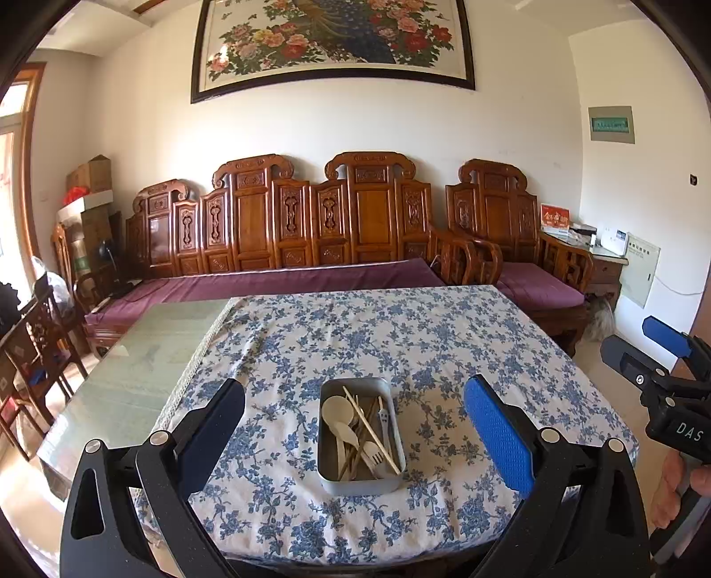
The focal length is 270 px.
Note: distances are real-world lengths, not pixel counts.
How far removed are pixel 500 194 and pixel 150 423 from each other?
198.0cm

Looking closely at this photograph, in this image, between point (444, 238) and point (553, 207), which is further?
point (553, 207)

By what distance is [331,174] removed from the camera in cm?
145.3

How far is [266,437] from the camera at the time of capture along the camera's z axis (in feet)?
1.396

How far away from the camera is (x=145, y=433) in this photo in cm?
38.5

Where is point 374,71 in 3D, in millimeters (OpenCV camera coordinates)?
(117, -1382, 1198)

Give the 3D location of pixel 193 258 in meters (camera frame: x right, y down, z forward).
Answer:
(-1.036, -0.279, 1.518)

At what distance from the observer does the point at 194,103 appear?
118.8cm

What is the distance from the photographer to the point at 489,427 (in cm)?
8.8

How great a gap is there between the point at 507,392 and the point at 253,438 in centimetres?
51.2

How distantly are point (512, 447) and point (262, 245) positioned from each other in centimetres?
162.2

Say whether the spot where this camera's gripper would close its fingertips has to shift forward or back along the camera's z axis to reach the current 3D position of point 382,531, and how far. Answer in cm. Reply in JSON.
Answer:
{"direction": "forward", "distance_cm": 14.2}

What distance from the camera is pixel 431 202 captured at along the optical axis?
1513 mm

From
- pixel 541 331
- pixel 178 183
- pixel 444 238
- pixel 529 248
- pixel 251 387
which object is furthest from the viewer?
pixel 529 248

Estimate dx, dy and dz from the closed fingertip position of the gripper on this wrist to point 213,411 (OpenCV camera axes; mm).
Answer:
(-53, 6, -43)

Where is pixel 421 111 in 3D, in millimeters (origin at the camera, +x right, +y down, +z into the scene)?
(406, -1162, 1331)

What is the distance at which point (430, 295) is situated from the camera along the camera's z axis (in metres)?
0.917

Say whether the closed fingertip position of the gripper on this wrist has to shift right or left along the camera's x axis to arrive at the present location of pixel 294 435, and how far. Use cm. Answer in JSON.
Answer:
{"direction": "left", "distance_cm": 10.6}

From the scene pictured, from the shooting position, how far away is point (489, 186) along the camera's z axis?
147.8 centimetres

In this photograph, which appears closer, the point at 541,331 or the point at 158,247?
the point at 541,331

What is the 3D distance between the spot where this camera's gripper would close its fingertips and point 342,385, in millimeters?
380

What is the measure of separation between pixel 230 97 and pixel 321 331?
159.4 cm

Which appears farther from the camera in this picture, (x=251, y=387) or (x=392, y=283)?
(x=392, y=283)

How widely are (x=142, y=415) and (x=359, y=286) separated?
104.2 cm

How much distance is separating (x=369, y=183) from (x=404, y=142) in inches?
13.80

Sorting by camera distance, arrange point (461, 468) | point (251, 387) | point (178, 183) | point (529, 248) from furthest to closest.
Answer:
point (529, 248)
point (178, 183)
point (251, 387)
point (461, 468)

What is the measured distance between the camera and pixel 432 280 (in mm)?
1310
